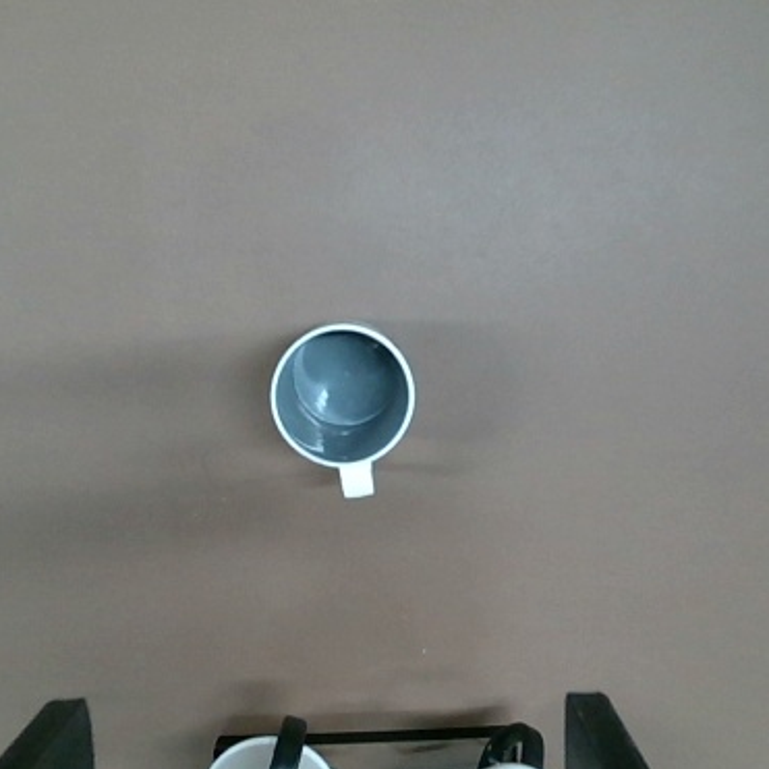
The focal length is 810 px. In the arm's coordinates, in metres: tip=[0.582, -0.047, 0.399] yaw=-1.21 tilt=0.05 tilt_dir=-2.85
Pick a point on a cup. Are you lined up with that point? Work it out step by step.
Cup: at (343, 384)
Spot straight below the gripper: (363, 411)
Gap right in the image ≈ -0.014 m
Gap up in the image ≈ 0.018 m
Image right, in the arm's axes = (cos(yaw), sin(yaw)) = (cos(-1.21), sin(-1.21)) = (0.353, -0.936)
Image up, in the arm's axes = (-sin(yaw), cos(yaw)) = (0.936, 0.353)
Move = gap right × image right + gap up × image up = -0.014 × (0.353, -0.936) + 0.018 × (0.936, 0.353) = (0.012, 0.019) m
Goal = tip + move = (0.582, -0.047) + (0.012, 0.019) = (0.594, -0.028) m
Length of the move = √(0.012² + 0.019²) = 0.022 m
Lined up (within 0.02 m)? 0.022 ≥ 0.02, so no
